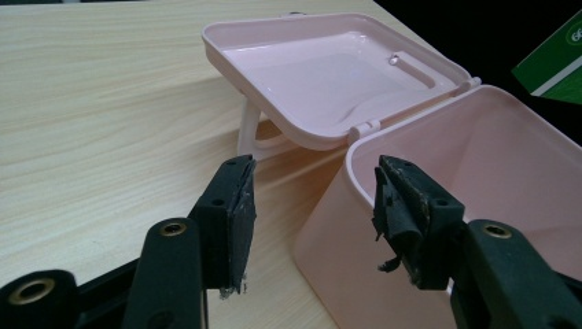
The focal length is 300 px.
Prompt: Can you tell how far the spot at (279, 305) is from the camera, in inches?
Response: Approximately 9.0 inches

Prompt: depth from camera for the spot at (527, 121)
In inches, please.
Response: Approximately 10.3 inches

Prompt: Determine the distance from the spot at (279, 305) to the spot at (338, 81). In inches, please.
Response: Approximately 7.7 inches

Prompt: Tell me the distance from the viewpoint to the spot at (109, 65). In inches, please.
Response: Approximately 13.0 inches

